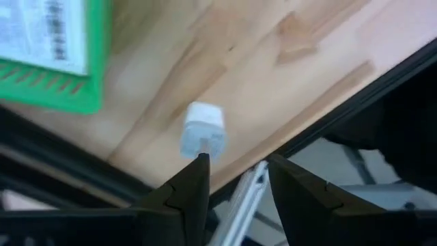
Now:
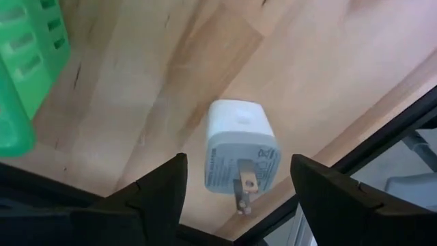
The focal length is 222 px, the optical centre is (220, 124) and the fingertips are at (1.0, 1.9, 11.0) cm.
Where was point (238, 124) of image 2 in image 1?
[205, 117]
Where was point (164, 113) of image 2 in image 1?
[158, 104]
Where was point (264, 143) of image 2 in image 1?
[218, 131]
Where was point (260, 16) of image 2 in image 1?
[226, 57]
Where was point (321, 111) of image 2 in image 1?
[258, 119]
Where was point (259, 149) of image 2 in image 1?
[213, 133]
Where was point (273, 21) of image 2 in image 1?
[234, 61]
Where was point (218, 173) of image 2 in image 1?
[189, 144]
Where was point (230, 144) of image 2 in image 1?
[198, 128]
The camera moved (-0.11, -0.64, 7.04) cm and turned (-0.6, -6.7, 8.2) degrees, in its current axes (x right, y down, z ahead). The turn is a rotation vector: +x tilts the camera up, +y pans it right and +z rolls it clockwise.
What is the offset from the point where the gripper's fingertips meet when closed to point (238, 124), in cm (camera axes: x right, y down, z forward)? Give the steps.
In image 1: (205, 117)
Lens distortion: small
Corrected for the turn = (205, 117) rotated by (0.6, 6.7, -8.2) degrees = (230, 115)
Disparity in y = 115 - 124 = -9 px, too small to triangulate
Estimated depth ≈ 10.3 cm
Right of the camera = (x - centre x) · depth / focal length = (238 - 220) · 10.3 / 222 = 0.8 cm
Down from the camera = (y - centre y) · depth / focal length = (124 - 124) · 10.3 / 222 = 0.0 cm
From the fingertips = (right, down, depth) - fingertips = (0.8, 0.0, 10.3) - (1.0, 1.9, 11.0) = (-0.2, -1.9, -0.7) cm
Between the fingers? no
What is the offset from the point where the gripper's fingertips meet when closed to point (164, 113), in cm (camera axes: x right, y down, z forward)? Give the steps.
In image 1: (158, 104)
Lens distortion: small
Corrected for the turn = (158, 104) rotated by (0.6, 6.7, -8.2) degrees = (183, 109)
Disparity in x = 183 - 164 = 19 px
Pixels from centre = 183 - 220 = -37 px
Depth = (focal length · move right - pixels from centre · move ahead) / disparity = (222 · (-0.11) - (-37) · 7.04) / 19 = (-24.42 - (-260.48)) / 19 = 236.06 / 19 = 12.4 cm
Right of the camera = (x - centre x) · depth / focal length = (164 - 220) · 12.4 / 222 = -3.1 cm
Down from the camera = (y - centre y) · depth / focal length = (113 - 124) · 12.4 / 222 = -0.6 cm
From the fingertips = (right, down, depth) - fingertips = (-3.1, -0.6, 12.4) - (1.0, 1.9, 11.0) = (-4.1, -2.5, 1.4) cm
Between the fingers? no
